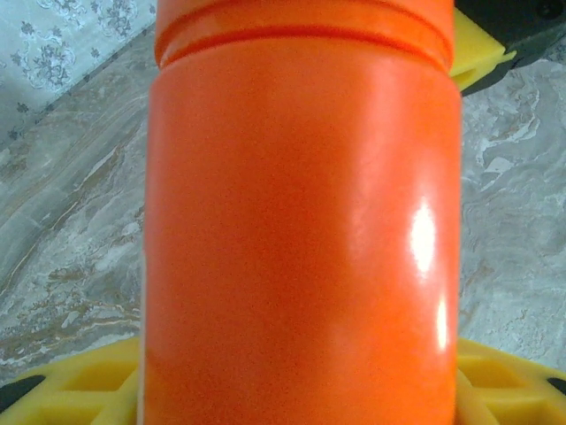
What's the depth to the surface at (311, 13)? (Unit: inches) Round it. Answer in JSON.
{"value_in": 2}
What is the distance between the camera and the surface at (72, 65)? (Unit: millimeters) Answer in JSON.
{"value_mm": 431}
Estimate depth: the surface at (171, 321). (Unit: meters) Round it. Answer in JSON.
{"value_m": 0.05}
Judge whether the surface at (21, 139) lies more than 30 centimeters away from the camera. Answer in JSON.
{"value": true}
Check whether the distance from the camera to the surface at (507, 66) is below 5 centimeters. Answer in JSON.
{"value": false}
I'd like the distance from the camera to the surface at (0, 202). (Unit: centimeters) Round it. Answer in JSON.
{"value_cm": 35}
